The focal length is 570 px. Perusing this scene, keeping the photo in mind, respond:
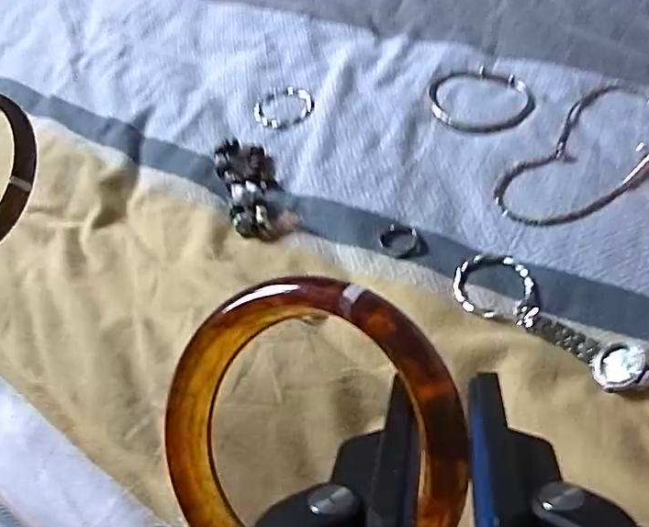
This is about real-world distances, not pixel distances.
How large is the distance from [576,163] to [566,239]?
0.06 metres

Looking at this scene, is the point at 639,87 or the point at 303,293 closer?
the point at 303,293

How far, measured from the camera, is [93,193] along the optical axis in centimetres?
35.6

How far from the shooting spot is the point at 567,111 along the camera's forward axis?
0.34 m

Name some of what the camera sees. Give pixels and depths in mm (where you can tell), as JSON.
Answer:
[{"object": "chain necklace", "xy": [592, 166]}, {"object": "watch", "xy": [624, 364], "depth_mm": 225}, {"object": "bead bracelet", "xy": [248, 189]}, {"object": "amber tortoiseshell bangle", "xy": [271, 313]}]

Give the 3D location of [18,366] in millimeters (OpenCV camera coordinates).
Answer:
(-179, 59, 287)

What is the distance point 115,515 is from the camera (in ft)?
0.74

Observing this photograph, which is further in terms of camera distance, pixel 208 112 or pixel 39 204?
pixel 208 112

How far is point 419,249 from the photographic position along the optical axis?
291 mm

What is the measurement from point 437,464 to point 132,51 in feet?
1.53

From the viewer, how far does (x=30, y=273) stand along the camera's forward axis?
32.4 centimetres

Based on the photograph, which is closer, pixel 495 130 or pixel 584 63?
pixel 495 130

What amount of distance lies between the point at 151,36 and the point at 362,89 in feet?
0.76

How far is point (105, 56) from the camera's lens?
0.46 m

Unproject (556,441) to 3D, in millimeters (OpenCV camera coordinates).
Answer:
(93, 75, 211)

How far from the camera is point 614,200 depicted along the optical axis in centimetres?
28.7

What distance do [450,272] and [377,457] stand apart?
0.20 m

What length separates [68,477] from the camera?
0.24 metres
